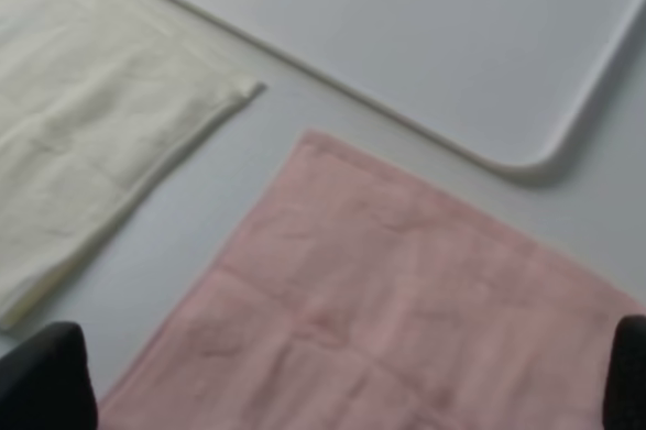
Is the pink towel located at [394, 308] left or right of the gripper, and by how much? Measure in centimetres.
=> It's 4.2 cm to the right.
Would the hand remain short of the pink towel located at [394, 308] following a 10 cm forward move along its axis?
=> yes
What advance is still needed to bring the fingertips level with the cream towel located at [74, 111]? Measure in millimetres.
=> Around 346 mm to go.
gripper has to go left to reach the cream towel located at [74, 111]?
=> yes
